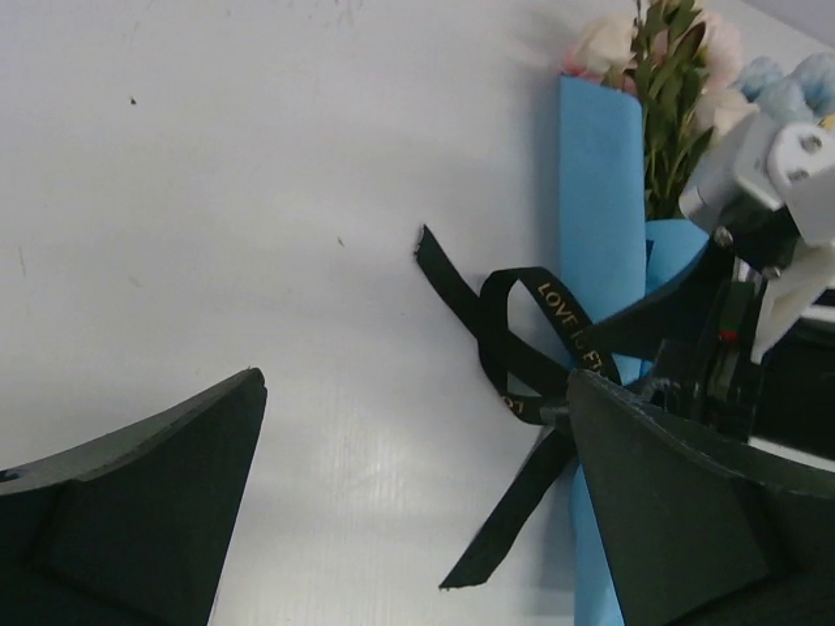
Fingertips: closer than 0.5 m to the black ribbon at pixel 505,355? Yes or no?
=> yes
